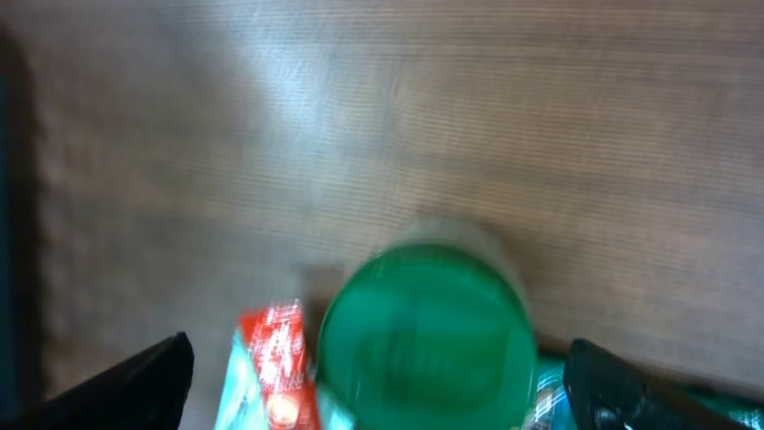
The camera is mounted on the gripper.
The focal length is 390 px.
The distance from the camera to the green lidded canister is 113 mm.
